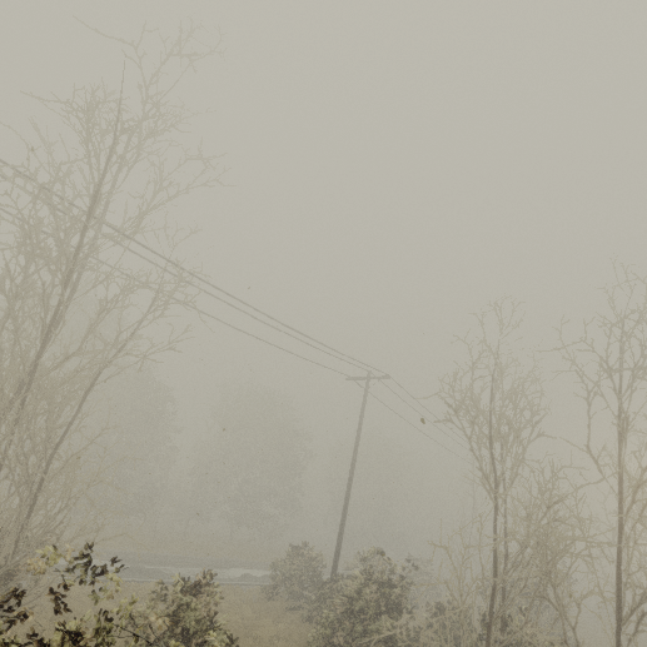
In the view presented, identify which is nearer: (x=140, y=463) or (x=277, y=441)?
(x=140, y=463)

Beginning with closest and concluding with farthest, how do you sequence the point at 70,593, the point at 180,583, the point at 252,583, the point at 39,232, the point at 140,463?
the point at 180,583 → the point at 39,232 → the point at 70,593 → the point at 252,583 → the point at 140,463

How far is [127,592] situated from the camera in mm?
14747

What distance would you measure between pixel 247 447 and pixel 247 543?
10.3 meters

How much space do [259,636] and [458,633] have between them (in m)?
7.31

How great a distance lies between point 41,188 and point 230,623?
16.2 m

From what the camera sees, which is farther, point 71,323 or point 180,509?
point 180,509

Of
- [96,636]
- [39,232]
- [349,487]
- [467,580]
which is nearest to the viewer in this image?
[96,636]

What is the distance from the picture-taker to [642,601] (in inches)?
298

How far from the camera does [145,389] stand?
3343 centimetres

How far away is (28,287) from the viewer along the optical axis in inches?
398

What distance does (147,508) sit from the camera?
32.9 m

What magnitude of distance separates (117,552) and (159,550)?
612 cm

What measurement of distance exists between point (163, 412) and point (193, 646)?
1113 inches

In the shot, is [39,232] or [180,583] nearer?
[180,583]
